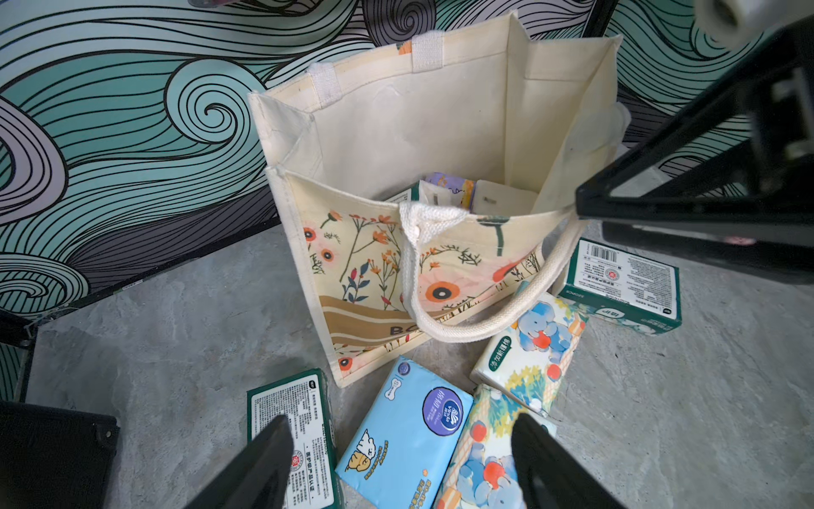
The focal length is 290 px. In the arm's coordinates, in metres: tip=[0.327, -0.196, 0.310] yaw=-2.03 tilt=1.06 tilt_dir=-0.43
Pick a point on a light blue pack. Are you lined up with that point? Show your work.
Light blue pack: at (394, 462)
Where the gripper would land if lowered vertically: (413, 451)
Offset right in the image: about -0.020 m
Offset up in the image: about -0.009 m
Image right, in the arm's axes = (cos(yaw), sin(yaw)) = (cos(-2.03), sin(-2.03)) = (-0.443, -0.896)
Image up, in the arm's axes = (-sin(yaw), cos(yaw)) = (0.896, -0.443)
Move = offset right * image right + offset up * image up = -0.020 * (-0.443, -0.896) + (-0.009) * (0.896, -0.443) = (0.001, 0.022) m
Target = tip + move = (0.327, -0.196) + (0.001, 0.022) = (0.328, -0.174) m
Distance to move = sqrt(0.001^2 + 0.022^2) = 0.022 m
Lined up (within 0.02 m)? 0.022 >= 0.02, so no
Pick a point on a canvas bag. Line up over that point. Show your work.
Canvas bag: at (476, 103)
Where the gripper would land if lowered vertically: (413, 451)
Offset right in the image: about 0.088 m
Offset up in the image: about 0.336 m
Image right, in the arm's axes = (cos(yaw), sin(yaw)) = (cos(-2.03), sin(-2.03)) = (-0.443, -0.896)
Image up, in the arm's axes = (-sin(yaw), cos(yaw)) = (0.896, -0.443)
Move = offset right * image right + offset up * image up = 0.088 * (-0.443, -0.896) + 0.336 * (0.896, -0.443) = (0.262, -0.228) m
Target = tip + move = (0.327, -0.196) + (0.262, -0.228) = (0.589, -0.424) m
Distance to move = sqrt(0.262^2 + (-0.228)^2) = 0.347 m
Lined up before moving (within 0.02 m)? 0.347 >= 0.02, so no
